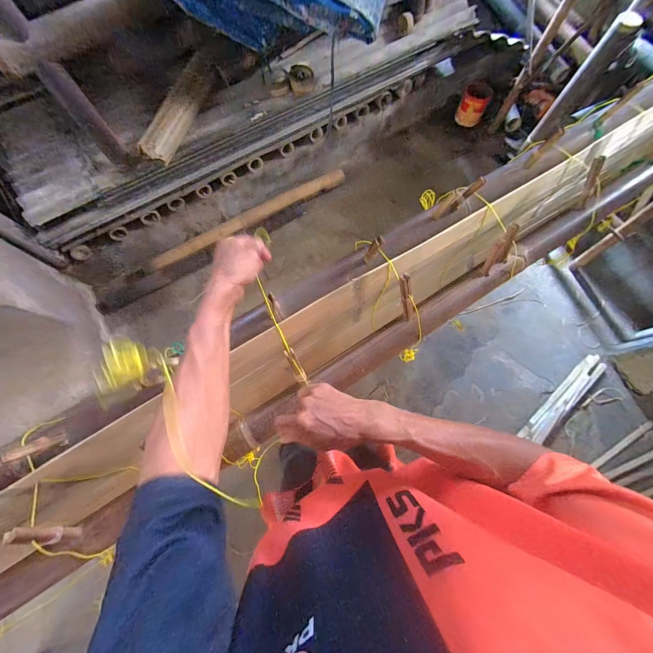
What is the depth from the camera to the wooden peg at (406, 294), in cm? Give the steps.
Opposite edges: (404, 273), (409, 320)
Real size parallel to the image plane ≈ 6.8 cm
Size in the image = √((409 − 404)² + (320 − 273)²) = 47 px
Focal length ≈ 280 px
Distance = focal length × real size / size in the image = 280 × 6.8 / 47 = 40.5 cm
